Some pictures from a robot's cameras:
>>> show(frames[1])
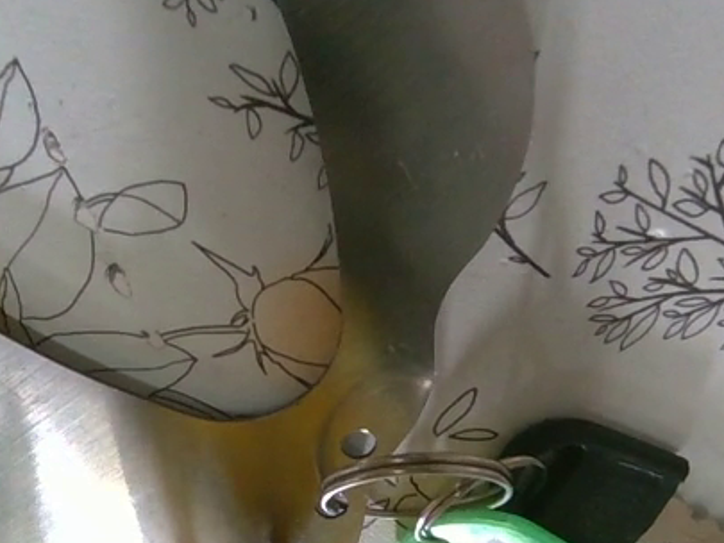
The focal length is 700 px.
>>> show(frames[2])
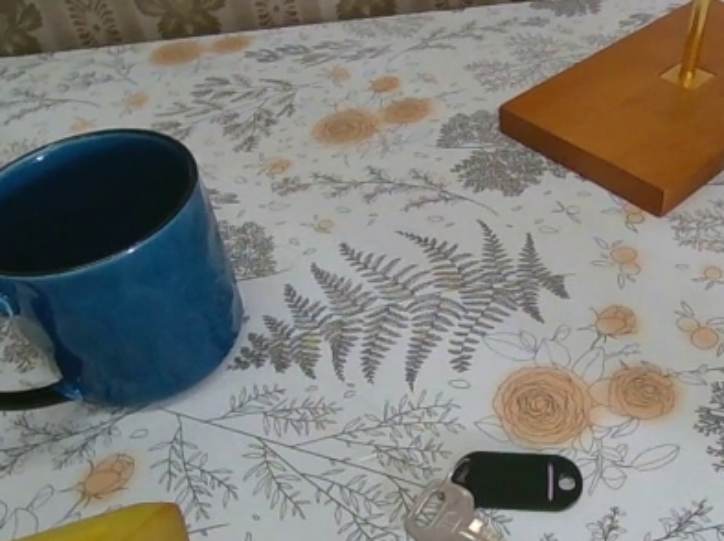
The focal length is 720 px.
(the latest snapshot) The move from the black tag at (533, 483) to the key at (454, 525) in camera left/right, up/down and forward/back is 0.029m to the left, 0.012m down and 0.010m back.
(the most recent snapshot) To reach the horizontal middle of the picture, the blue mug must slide right.
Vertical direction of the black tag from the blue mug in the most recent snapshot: down
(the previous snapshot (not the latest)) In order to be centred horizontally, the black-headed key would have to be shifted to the left.
